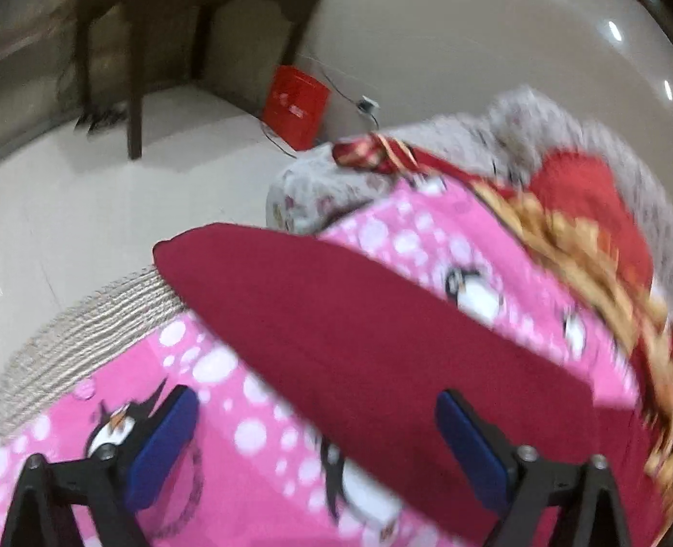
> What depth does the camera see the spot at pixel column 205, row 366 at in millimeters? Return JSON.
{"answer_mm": 116}
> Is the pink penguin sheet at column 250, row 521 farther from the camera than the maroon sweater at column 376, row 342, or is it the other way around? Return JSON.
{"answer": "maroon sweater"}
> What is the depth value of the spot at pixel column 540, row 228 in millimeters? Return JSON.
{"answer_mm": 310}
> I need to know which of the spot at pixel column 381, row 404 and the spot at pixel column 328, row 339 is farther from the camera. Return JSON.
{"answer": "spot at pixel column 328, row 339"}
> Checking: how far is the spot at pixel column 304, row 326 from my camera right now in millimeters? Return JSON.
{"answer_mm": 141}
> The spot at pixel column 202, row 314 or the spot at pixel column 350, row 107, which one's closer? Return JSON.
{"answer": "spot at pixel column 202, row 314"}
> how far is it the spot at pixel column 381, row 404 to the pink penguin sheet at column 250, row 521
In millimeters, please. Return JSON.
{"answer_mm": 74}
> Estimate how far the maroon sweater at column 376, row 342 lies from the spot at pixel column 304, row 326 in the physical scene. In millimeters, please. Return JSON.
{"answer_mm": 36}
